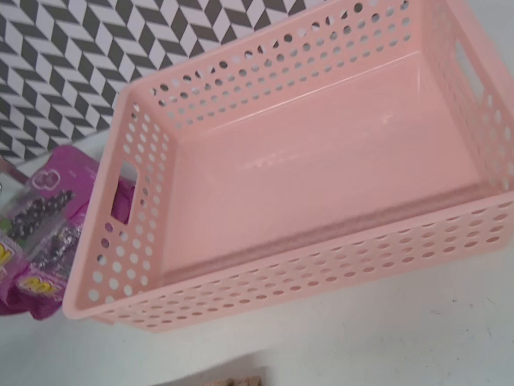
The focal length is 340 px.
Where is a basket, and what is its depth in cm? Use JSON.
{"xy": [338, 153], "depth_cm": 33.0}
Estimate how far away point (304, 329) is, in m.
0.260
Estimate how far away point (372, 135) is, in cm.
32.7
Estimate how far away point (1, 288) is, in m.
0.335
